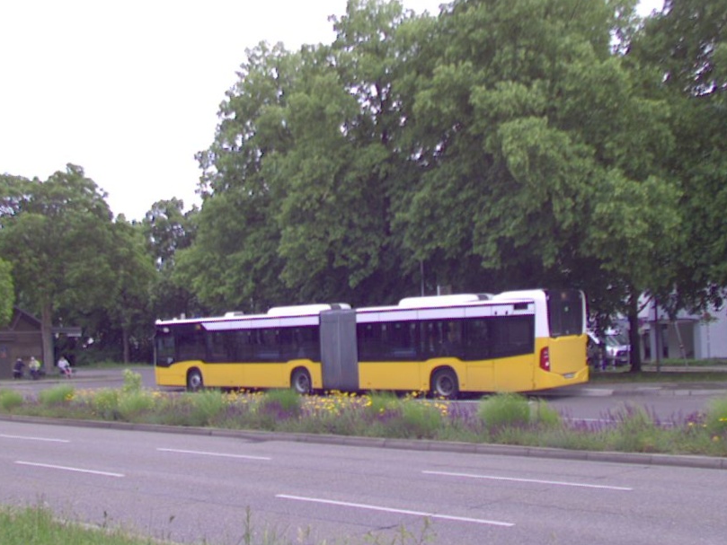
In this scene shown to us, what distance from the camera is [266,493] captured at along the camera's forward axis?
10.2m

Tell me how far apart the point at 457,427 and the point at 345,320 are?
40.0ft

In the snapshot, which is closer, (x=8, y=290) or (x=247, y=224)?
(x=8, y=290)

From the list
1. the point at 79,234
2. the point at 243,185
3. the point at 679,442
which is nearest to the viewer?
the point at 679,442

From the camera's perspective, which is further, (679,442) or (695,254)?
(695,254)

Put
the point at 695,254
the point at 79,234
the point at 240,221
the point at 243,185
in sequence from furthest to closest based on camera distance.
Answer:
the point at 79,234 > the point at 243,185 > the point at 240,221 > the point at 695,254

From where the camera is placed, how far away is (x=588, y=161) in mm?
26961

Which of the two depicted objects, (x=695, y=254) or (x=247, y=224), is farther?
(x=247, y=224)

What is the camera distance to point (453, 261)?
112 ft

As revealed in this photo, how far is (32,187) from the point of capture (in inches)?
1952

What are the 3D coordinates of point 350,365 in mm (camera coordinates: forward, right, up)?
(29330, -440, -2985)

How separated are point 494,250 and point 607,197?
3.60m

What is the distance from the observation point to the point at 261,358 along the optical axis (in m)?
32.2

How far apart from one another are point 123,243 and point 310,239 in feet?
68.6

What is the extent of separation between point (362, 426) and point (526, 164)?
10.6 metres

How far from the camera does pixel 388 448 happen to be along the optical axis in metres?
16.7

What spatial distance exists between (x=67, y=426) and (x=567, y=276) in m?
20.6

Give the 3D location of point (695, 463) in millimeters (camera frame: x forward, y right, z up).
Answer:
(13217, 4742, -2689)

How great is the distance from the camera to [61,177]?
50301mm

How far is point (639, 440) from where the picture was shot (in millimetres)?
14030

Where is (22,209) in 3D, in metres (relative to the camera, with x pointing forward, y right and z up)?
(52.15, -20.33, 3.68)

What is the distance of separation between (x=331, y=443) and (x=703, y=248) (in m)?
16.5

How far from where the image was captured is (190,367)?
1364 inches
